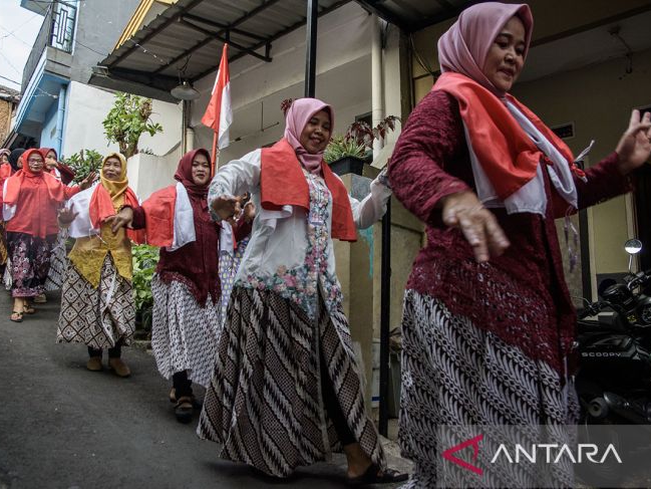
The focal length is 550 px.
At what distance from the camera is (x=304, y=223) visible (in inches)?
110

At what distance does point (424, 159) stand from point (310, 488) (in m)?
1.90

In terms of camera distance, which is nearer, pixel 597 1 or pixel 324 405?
pixel 324 405

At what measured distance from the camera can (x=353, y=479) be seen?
2705 mm

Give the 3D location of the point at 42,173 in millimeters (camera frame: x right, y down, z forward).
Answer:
(-3420, -861, 6673)

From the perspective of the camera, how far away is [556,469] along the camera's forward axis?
1328 mm

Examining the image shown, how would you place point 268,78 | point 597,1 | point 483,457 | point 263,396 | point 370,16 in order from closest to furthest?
point 483,457 < point 263,396 < point 597,1 < point 370,16 < point 268,78

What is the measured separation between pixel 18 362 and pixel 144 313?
1.82 m

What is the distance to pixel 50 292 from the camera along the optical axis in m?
8.46

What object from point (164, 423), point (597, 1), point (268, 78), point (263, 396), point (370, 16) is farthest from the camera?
point (268, 78)

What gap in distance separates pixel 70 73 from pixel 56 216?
8541 millimetres

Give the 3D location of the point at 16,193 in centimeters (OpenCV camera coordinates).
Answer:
(-353, -58, 631)

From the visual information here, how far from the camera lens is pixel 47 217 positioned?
6571 mm

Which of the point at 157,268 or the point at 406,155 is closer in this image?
the point at 406,155

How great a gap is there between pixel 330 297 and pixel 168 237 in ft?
5.13

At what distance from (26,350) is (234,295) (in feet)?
10.4

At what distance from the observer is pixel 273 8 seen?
7234mm

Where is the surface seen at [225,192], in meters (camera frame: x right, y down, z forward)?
(-0.48, -0.25, 2.61)

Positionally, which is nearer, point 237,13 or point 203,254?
point 203,254

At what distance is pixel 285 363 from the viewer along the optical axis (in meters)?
2.72

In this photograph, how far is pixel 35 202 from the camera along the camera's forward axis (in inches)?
254

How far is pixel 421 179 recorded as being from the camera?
53.7 inches

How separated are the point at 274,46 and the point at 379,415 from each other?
6.30 m
